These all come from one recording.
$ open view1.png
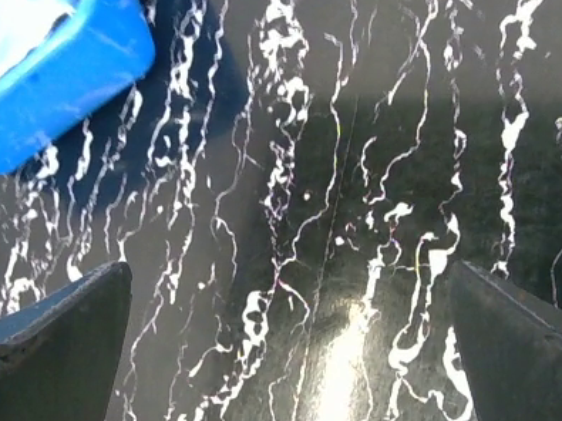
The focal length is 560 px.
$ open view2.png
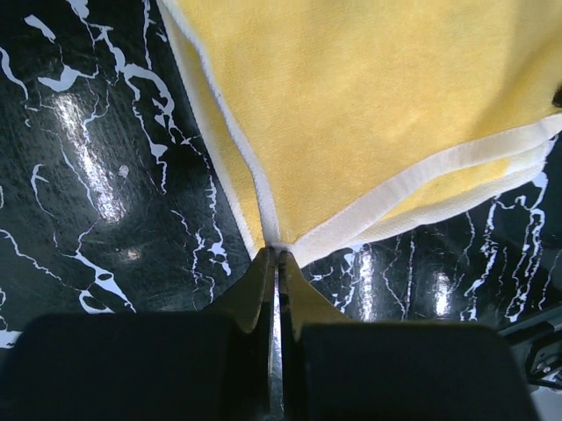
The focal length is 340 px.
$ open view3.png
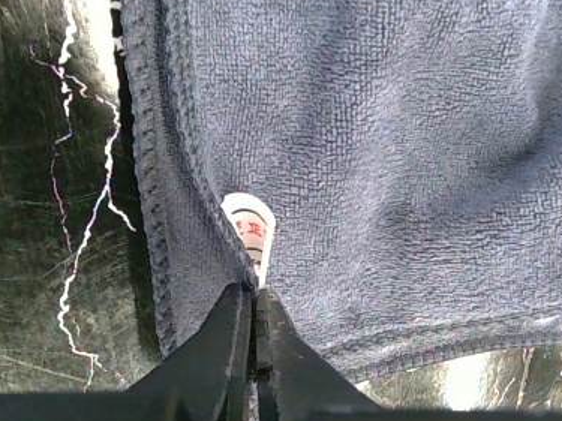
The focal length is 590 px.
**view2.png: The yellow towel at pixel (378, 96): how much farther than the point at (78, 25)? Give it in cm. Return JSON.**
{"answer_cm": 4.7}

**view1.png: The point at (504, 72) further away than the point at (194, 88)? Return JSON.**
{"answer": false}

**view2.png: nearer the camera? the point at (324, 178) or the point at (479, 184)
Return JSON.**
{"answer": "point at (324, 178)"}

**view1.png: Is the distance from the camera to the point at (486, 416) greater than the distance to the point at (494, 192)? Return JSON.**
{"answer": false}

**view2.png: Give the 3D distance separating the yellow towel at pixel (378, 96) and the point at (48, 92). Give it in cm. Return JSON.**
{"answer_cm": 16.4}

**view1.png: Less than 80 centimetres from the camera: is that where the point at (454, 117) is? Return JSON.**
{"answer": true}

